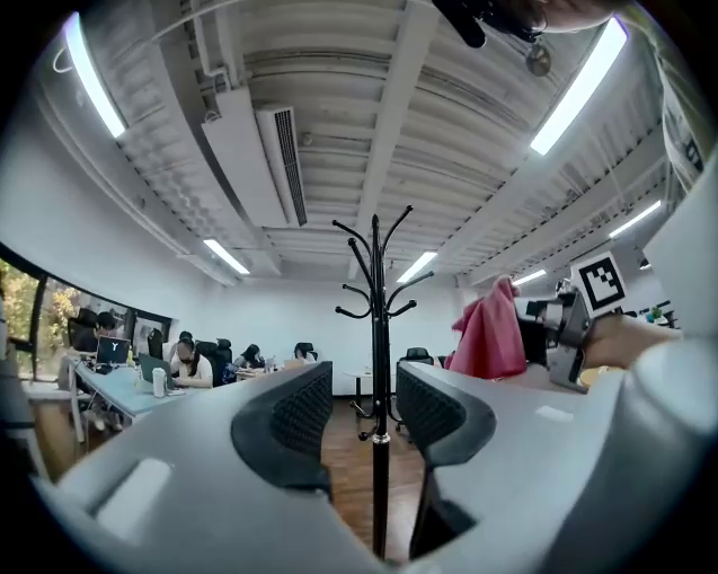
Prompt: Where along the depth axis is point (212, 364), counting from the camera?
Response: 164 centimeters

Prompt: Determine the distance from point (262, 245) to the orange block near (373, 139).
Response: I can't find the orange block in this picture.

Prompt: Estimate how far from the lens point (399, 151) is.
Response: 136 centimeters

